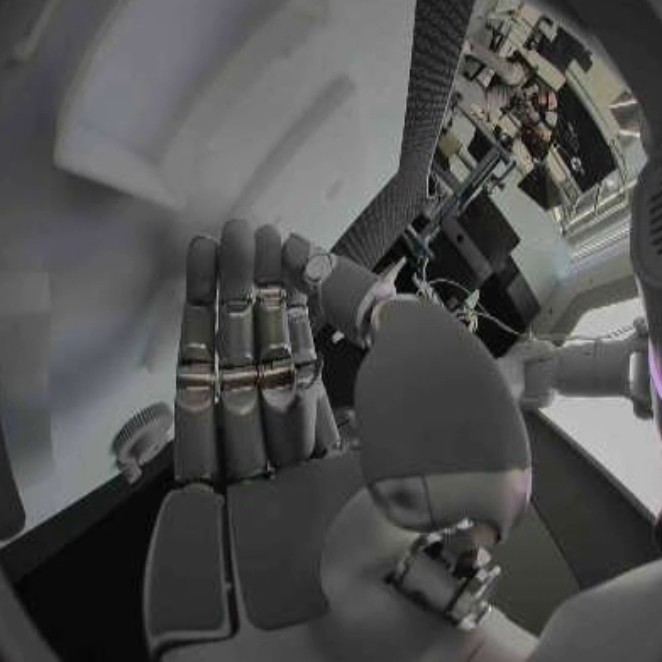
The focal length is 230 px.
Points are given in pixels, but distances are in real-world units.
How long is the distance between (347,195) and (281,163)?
0.096 metres

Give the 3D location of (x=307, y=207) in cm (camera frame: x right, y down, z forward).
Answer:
(-1.7, -6.8, 14.8)

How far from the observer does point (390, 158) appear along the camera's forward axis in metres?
0.185

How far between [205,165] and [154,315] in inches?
2.75

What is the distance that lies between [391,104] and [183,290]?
15.8 cm

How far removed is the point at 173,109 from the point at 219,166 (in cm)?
2.9

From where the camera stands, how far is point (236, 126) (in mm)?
66

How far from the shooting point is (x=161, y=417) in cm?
16.0

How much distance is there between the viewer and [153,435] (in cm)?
15.6

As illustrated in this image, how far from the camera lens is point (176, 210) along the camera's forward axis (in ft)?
0.237

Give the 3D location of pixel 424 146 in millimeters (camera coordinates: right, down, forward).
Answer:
(117, -188, 239)

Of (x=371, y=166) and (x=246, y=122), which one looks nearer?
(x=246, y=122)

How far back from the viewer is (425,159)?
28.5cm

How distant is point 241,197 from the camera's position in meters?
0.095

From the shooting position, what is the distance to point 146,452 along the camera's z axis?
0.153 meters

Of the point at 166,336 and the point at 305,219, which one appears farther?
the point at 305,219

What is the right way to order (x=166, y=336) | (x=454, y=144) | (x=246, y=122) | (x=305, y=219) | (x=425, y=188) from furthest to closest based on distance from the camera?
(x=454, y=144), (x=425, y=188), (x=305, y=219), (x=166, y=336), (x=246, y=122)

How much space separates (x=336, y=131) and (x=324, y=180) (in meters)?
0.033

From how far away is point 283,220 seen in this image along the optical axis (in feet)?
0.454

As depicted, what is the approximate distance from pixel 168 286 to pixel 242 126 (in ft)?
0.226

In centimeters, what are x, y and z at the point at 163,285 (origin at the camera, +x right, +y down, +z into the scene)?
(-8.0, -1.7, 9.1)

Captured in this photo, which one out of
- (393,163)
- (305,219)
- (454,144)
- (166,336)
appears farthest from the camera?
(454,144)

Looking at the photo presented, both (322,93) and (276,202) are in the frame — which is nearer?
(322,93)
